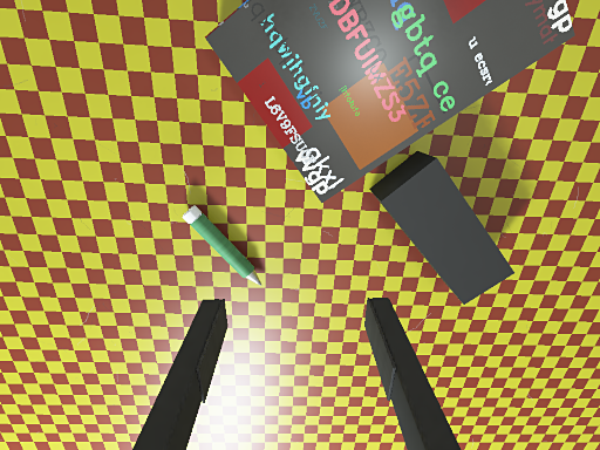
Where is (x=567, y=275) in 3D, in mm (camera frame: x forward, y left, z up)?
(266, -243, -46)

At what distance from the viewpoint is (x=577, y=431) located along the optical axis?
35.2 cm

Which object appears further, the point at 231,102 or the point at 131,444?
the point at 131,444

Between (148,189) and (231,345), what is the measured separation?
0.164 m

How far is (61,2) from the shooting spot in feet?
0.587

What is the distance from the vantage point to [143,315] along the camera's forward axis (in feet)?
0.882

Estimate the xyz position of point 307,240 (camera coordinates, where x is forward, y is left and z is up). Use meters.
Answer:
(0.245, -0.006, -0.013)

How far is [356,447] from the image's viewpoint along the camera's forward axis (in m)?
0.350

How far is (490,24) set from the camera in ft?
0.534

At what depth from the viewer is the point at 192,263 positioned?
250mm

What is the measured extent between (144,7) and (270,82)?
9.4cm

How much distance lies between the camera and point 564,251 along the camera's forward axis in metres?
0.256

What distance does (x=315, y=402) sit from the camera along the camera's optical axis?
1.047 ft

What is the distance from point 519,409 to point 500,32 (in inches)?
15.16

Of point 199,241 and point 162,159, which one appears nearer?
point 162,159

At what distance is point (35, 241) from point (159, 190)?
0.115m

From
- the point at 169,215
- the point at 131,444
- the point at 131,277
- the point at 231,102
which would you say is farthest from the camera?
the point at 131,444

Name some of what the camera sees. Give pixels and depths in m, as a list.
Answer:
- book (375,70): 0.170 m
- block (442,226): 0.208 m
- marker (220,244): 0.230 m
